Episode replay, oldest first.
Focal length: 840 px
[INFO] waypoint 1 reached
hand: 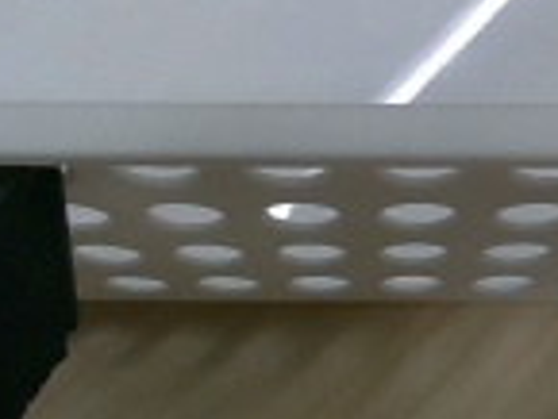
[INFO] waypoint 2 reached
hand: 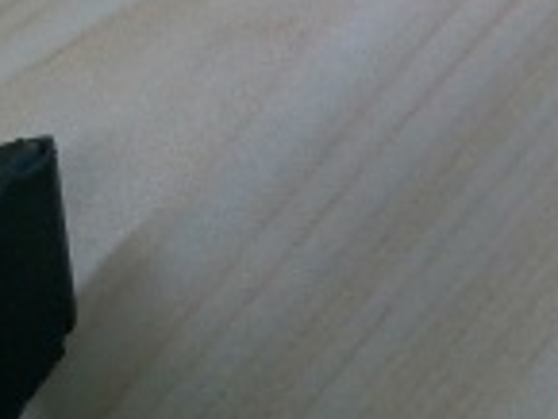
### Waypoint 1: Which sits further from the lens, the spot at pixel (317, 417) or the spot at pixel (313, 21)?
The spot at pixel (313, 21) is the farther one.

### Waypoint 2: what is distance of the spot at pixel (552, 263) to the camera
The spot at pixel (552, 263) sits about 10.1 centimeters away.

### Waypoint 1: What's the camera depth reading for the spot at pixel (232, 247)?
Approximately 10.6 centimeters.

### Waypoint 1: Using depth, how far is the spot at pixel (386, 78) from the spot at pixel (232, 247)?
About 7.3 centimeters.

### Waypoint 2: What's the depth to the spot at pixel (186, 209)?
11.0 centimeters or so.

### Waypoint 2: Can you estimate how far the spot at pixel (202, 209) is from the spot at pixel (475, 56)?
Roughly 4.2 centimeters.

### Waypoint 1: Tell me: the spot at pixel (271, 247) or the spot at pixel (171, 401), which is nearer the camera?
The spot at pixel (271, 247) sits closer.

